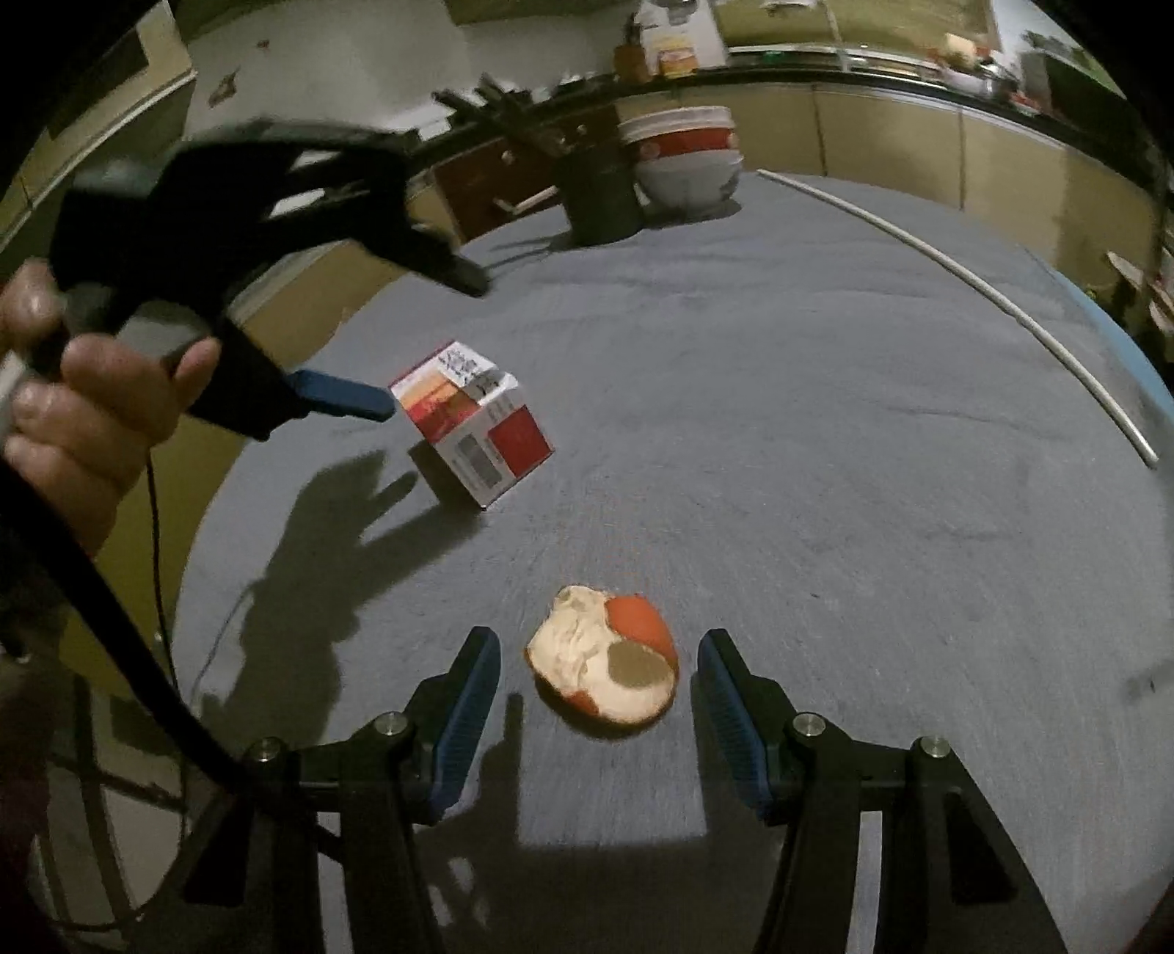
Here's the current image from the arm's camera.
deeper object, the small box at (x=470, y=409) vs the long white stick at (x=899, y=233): The long white stick
